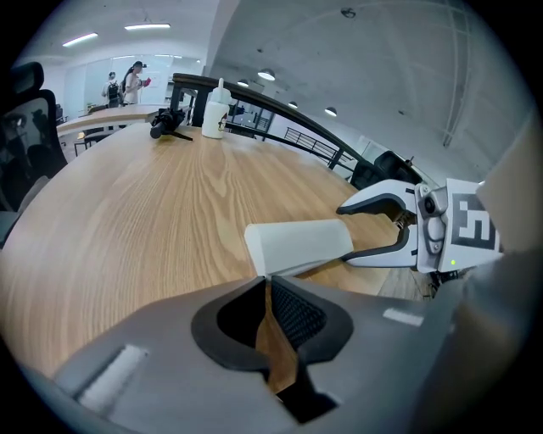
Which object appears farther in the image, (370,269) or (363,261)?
(370,269)

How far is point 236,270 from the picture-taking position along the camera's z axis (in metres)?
0.116

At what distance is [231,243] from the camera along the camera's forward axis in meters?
0.138

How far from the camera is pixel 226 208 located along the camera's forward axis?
0.576 ft

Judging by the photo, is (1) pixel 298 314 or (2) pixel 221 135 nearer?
(1) pixel 298 314

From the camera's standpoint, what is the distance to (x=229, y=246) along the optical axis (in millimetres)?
134

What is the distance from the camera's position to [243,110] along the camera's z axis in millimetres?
4672

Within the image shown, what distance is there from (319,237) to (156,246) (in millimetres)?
183

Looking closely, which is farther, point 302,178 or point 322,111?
point 322,111

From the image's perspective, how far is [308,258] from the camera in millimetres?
139

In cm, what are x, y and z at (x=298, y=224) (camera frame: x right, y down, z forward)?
(3.7, 1.5, 15.2)

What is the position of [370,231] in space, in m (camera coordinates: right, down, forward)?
(0.284, 0.056, 0.296)

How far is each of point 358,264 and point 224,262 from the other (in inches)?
6.79

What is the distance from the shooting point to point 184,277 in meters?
0.093

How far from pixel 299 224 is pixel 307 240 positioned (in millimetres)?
22

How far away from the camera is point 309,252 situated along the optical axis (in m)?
0.142

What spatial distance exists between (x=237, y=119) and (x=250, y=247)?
21.259 feet

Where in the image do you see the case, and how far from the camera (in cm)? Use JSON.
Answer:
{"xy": [298, 245], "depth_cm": 14.0}
